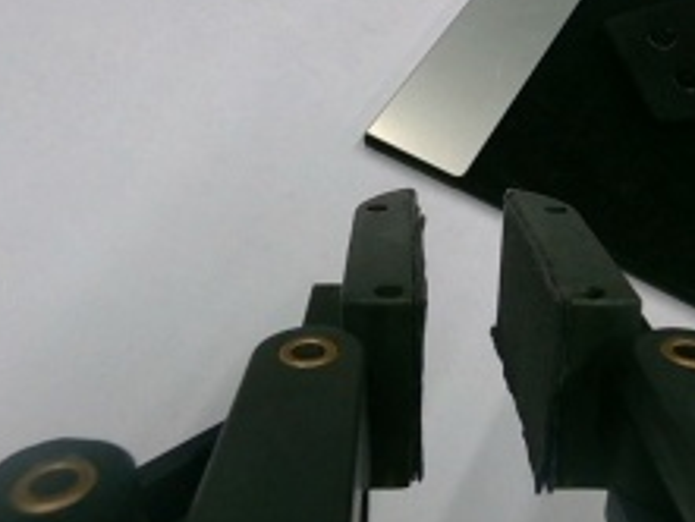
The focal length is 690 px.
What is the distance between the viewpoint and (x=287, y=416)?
0.223 feet

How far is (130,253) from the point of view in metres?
0.171

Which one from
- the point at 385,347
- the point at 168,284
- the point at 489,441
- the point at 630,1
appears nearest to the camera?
the point at 385,347

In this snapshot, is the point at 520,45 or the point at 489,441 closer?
the point at 489,441

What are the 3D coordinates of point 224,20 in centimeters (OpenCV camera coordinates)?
(-3.6, -7.2, 21.1)

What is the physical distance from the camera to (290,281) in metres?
0.166

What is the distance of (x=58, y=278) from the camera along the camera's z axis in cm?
16.8

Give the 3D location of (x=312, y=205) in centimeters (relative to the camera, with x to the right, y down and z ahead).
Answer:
(-0.8, -1.4, 17.7)

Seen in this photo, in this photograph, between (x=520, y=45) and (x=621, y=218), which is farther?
(x=520, y=45)

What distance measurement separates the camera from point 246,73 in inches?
7.87

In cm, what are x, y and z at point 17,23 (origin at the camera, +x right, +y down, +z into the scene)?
(-9.6, -6.9, 21.2)

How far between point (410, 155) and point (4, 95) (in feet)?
0.369

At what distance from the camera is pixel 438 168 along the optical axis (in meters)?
0.179

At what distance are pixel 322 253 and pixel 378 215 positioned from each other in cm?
6.3

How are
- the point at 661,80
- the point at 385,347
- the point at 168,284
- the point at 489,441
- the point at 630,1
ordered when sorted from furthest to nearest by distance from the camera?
1. the point at 630,1
2. the point at 661,80
3. the point at 168,284
4. the point at 489,441
5. the point at 385,347

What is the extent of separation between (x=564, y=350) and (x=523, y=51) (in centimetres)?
14.3

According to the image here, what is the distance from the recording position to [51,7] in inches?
8.44

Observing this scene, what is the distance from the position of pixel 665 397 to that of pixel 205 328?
0.372ft

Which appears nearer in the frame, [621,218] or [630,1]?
[621,218]

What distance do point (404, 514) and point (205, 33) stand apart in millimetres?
148

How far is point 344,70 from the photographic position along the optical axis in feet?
0.656

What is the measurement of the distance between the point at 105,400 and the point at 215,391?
2.3 centimetres

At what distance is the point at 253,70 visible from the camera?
0.200 meters
